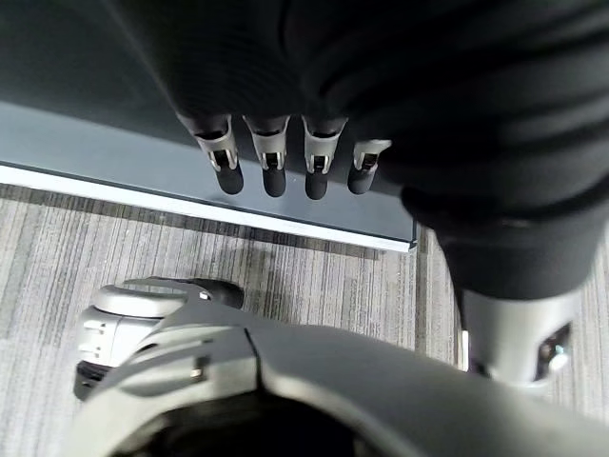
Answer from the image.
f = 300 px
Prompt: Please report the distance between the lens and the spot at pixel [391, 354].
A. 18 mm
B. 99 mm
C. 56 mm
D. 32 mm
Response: B

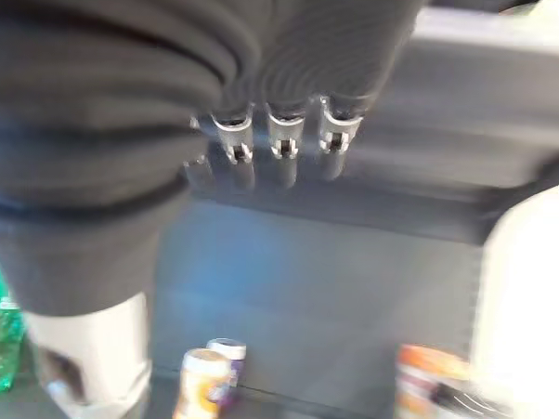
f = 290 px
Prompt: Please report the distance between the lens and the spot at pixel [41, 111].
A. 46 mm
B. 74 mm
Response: A

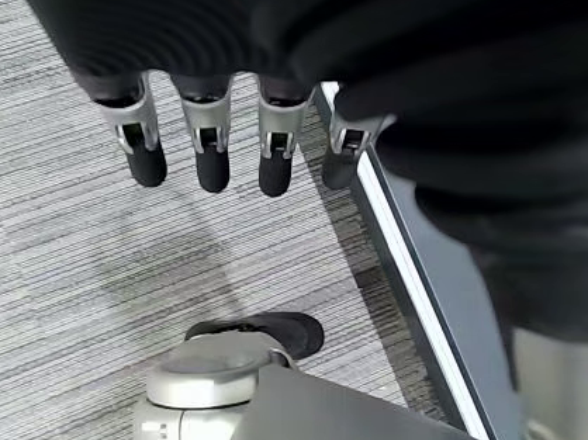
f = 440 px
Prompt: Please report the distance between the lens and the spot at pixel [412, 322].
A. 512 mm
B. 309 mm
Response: A

